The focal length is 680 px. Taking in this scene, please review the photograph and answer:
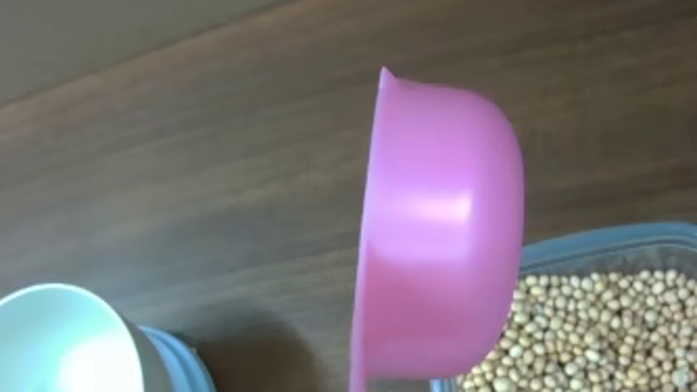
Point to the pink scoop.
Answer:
(435, 202)

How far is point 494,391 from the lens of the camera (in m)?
0.332

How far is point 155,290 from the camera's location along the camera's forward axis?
51.6cm

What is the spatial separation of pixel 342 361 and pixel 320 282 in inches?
2.34

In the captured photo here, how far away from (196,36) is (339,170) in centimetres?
20.5

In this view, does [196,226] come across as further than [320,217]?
Yes

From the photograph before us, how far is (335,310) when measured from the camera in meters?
0.456

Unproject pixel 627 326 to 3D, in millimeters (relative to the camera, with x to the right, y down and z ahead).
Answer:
(147, 69, 348)

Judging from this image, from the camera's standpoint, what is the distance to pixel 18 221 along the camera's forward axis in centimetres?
60.3

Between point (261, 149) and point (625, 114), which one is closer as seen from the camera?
point (625, 114)

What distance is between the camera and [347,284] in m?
0.461

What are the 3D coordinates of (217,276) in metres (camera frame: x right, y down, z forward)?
(-0.096, 0.060, 0.501)

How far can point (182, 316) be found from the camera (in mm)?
499

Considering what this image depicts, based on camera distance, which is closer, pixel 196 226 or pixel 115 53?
pixel 196 226

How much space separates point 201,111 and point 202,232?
0.110 m

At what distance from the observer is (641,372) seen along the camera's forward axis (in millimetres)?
335

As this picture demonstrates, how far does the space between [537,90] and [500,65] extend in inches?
1.37

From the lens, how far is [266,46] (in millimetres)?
574
